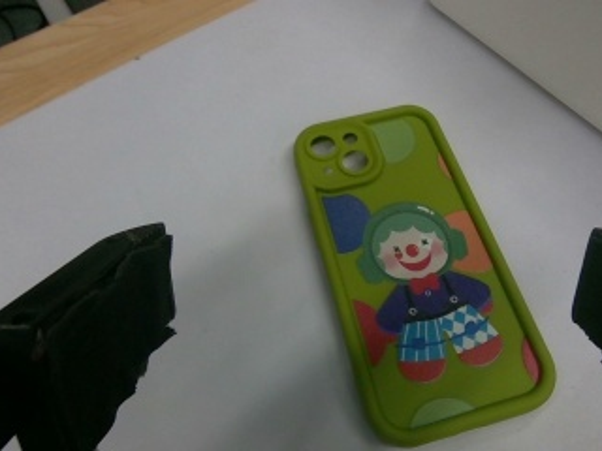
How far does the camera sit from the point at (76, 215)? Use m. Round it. 0.21 m
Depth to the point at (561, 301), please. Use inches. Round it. 7 in
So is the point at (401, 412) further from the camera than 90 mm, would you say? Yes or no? Yes
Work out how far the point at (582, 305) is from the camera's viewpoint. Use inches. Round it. 3 in
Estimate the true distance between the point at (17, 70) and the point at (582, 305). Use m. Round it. 0.35 m
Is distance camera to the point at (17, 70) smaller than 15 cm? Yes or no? No
